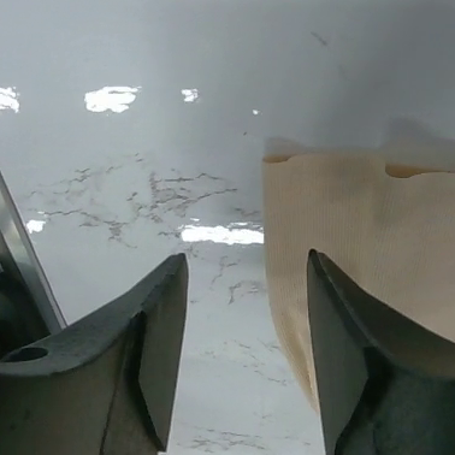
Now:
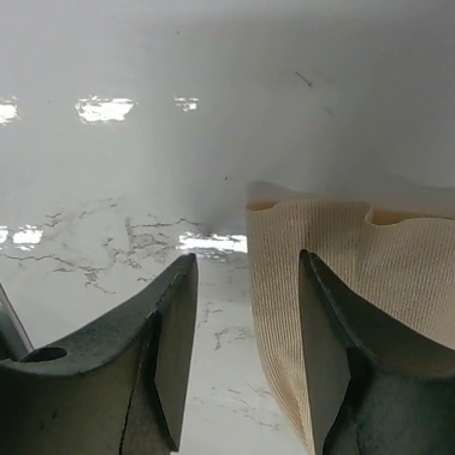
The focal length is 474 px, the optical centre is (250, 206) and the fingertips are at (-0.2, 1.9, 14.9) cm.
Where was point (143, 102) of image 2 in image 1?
[165, 67]
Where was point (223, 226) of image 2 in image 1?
[240, 180]
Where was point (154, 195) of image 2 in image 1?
[178, 150]
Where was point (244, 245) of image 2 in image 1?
[260, 199]
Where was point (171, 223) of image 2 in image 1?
[192, 177]
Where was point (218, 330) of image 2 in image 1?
[232, 284]
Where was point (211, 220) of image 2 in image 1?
[229, 175]
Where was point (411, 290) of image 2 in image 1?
[418, 242]
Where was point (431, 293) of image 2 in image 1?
[436, 244]
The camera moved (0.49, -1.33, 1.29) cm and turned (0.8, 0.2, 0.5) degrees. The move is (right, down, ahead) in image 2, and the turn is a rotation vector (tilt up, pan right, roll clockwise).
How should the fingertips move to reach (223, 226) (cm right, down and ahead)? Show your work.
Same point in image 1: (240, 180)
Lens distortion: small
Corrected for the turn = (240, 180) rotated by (-0.8, -0.2, -0.5) degrees = (238, 187)
Shift in y = 187 − 226 = -39 px
Pixels from centre = 187 − 206 = -19 px
Depth = (focal length × move down − pixels from centre × move ahead) / shift = (474 × (-1.33) − (-19) × 1.29) / (-39) = (-630.42 − (-24.51)) / (-39) = -605.91 / (-39) = 15.5 cm
Right of the camera = (x − centre x) × depth / focal length = (223 − 250) × 15.5 / 474 = -0.9 cm
Down from the camera = (y − centre y) × depth / focal length = (226 − 206) × 15.5 / 474 = 0.7 cm
From the fingertips = (right, down, depth) − fingertips = (-0.9, 0.7, 15.5) − (-0.2, 1.9, 14.9) = (-0.7, -1.2, 0.6) cm
Is that point where the fingertips would close? maybe
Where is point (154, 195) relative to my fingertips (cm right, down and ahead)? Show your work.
Same point in image 1: (178, 150)
Lens distortion: small
Corrected for the turn = (178, 150) rotated by (-0.8, -0.2, -0.5) degrees = (176, 157)
Shift in y = 157 − 195 = -38 px
Pixels from centre = 157 − 206 = -49 px
Depth = (focal length × move down − pixels from centre × move ahead) / shift = (474 × (-1.33) − (-49) × 1.29) / (-38) = (-630.42 − (-63.21)) / (-38) = -567.21 / (-38) = 14.9 cm
Right of the camera = (x − centre x) × depth / focal length = (154 − 250) × 14.9 / 474 = -3.0 cm
Down from the camera = (y − centre y) × depth / focal length = (195 − 206) × 14.9 / 474 = -0.3 cm
From the fingertips = (right, down, depth) − fingertips = (-3.0, -0.3, 14.9) − (-0.2, 1.9, 14.9) = (-2.8, -2.2, 0.0) cm
Is that point where the fingertips would close? no
